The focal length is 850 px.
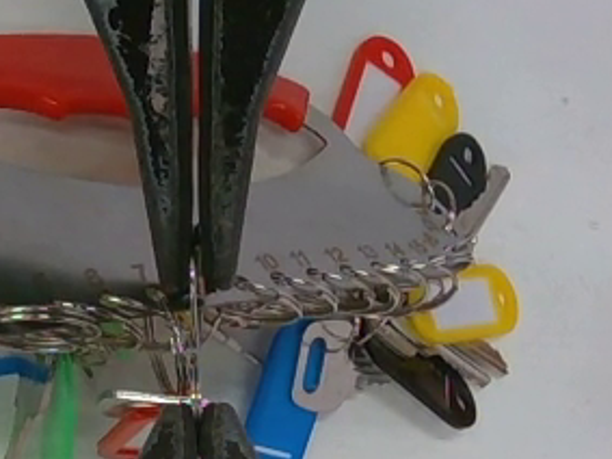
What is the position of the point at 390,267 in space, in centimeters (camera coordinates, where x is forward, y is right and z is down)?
(19.2, 1.8, 0.9)

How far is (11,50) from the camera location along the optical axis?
194mm

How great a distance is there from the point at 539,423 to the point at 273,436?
0.317ft

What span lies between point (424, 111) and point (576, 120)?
0.229 ft

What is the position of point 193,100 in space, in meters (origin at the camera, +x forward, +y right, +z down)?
(0.124, -0.016, -0.018)

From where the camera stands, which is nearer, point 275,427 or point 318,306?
point 318,306

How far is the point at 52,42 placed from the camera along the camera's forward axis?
0.201m

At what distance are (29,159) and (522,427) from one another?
16.5cm

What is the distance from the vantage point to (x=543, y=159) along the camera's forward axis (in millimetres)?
290

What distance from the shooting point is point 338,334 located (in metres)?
0.214

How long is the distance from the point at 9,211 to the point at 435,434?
0.476 ft

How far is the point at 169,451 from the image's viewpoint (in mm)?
112

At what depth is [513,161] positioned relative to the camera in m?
0.283

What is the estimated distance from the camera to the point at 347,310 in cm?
18.6

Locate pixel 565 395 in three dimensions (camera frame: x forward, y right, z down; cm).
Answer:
(27.3, 8.2, 5.3)

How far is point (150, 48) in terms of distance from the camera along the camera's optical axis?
0.376 ft

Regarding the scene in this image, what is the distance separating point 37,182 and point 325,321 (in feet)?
0.269

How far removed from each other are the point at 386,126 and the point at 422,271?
68 mm

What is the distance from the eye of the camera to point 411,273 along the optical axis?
0.194 m
